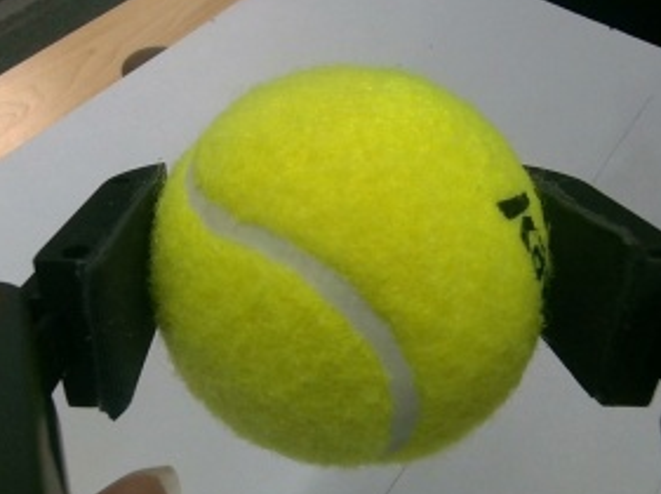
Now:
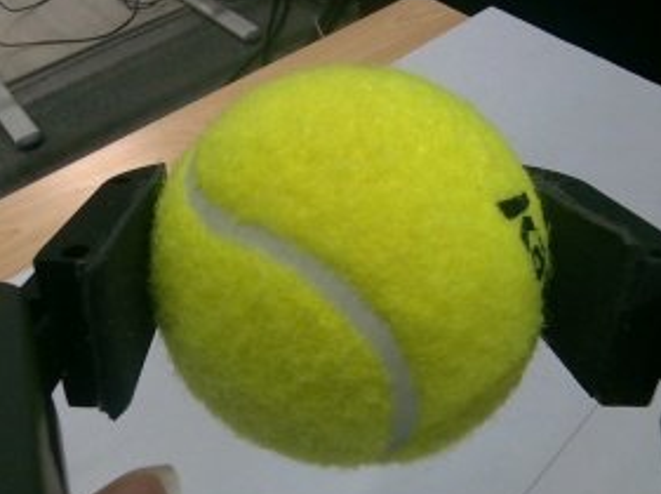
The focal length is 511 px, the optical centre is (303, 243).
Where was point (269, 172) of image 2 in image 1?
moved
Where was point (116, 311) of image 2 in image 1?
on the gripper
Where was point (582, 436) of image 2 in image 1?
hidden
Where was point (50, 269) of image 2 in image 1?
on the gripper
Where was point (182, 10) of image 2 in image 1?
out of view
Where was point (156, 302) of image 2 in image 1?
on the gripper
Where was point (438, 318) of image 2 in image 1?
moved
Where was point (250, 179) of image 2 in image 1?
moved
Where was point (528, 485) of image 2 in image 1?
[397, 472]
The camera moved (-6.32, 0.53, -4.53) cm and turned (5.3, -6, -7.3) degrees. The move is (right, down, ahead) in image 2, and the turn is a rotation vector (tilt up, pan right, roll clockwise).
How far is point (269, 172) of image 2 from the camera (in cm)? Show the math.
Match in image 1: it moved, so can't triangulate
Depth by eye ≈ 7.6 cm
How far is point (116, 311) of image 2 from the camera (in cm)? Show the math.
Match in image 1: it moves with the camera, so can't triangulate
Depth by eye ≈ 8.0 cm
